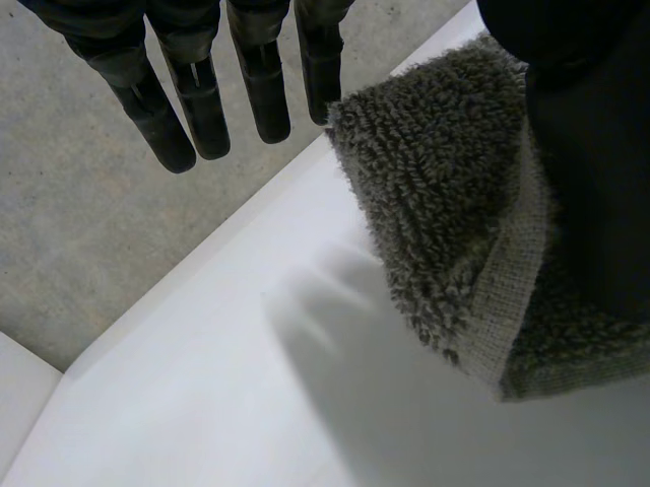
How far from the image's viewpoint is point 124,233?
1.948 ft

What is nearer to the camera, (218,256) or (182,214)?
(218,256)

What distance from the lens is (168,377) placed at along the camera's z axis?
0.297 metres

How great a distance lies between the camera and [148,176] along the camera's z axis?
589mm

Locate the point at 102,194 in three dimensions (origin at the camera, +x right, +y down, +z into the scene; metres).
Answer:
(-0.324, -0.076, 0.573)

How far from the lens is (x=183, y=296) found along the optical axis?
1.453 ft

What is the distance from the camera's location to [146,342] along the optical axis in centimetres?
39.8

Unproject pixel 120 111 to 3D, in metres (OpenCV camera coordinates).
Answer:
(-0.292, -0.193, 0.561)

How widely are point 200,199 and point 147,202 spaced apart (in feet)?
0.251

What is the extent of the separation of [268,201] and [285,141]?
0.569ft

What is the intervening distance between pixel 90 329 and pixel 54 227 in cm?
16.1

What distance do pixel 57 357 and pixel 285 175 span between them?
44.1 centimetres

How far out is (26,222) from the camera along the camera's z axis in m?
0.550

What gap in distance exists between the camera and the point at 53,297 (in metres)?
0.580

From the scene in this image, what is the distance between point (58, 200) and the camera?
0.557 meters

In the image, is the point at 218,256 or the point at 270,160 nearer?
the point at 218,256

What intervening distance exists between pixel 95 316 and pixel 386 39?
2.116 ft

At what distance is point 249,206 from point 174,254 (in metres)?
0.148

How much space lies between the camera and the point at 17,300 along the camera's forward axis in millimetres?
566

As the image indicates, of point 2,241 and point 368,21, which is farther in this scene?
point 368,21

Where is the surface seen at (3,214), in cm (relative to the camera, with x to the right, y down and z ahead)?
(-44.1, -4.4, 54.0)
